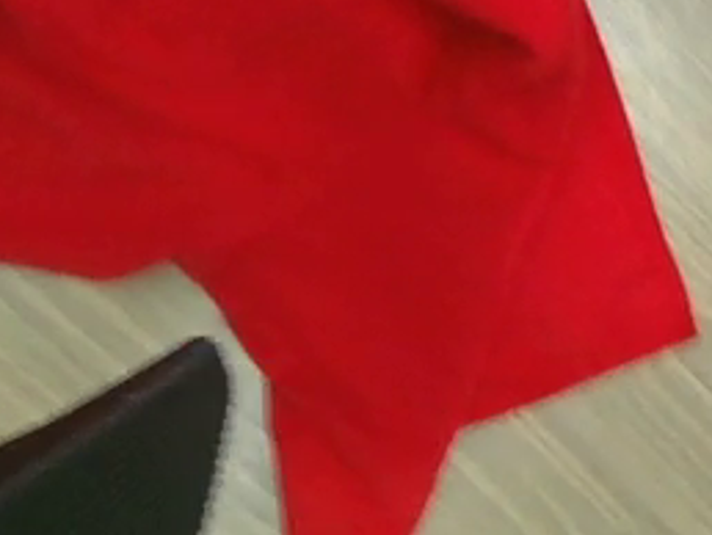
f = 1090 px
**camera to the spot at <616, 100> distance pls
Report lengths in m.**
Estimated at 0.247 m.

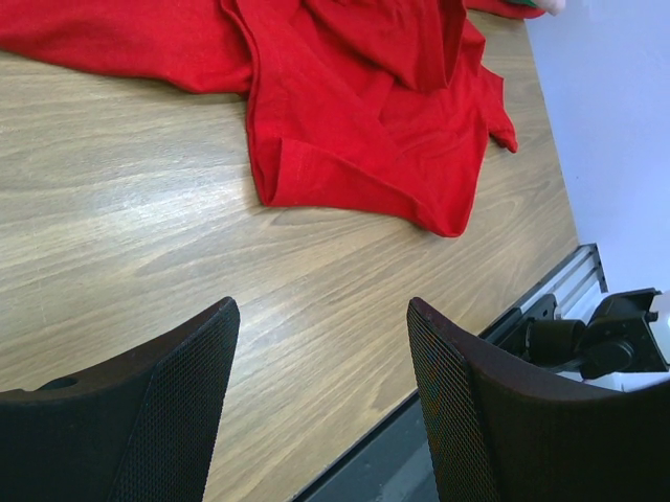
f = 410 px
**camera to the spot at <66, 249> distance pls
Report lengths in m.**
Estimated at 0.212 m.

